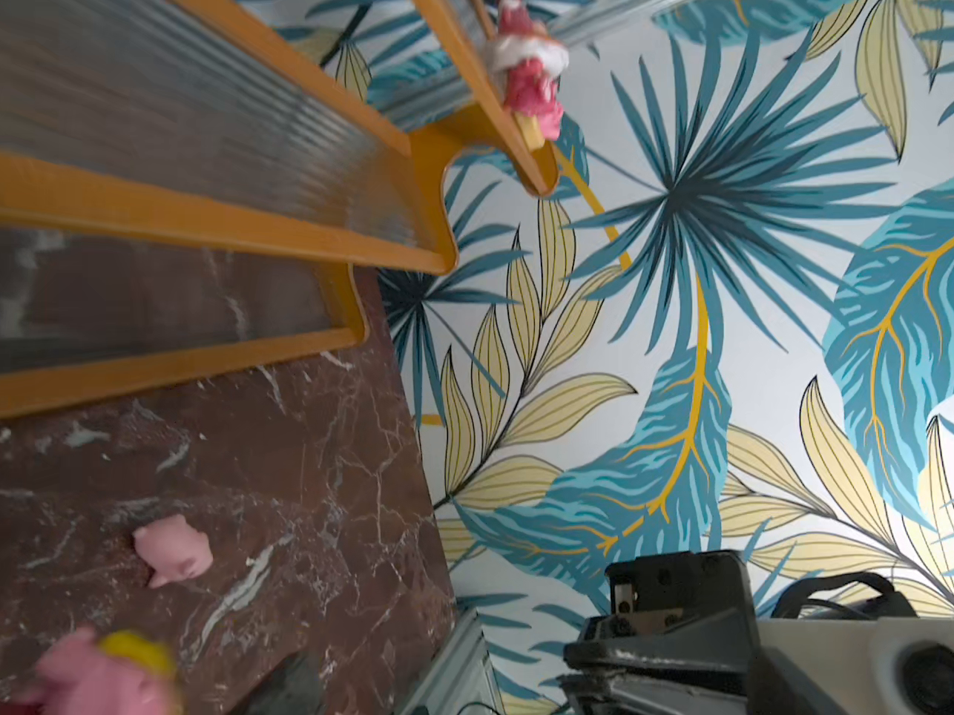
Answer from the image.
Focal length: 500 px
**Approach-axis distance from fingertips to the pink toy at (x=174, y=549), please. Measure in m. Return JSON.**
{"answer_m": 0.181}

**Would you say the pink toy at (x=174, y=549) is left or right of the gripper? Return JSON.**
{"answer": "left"}

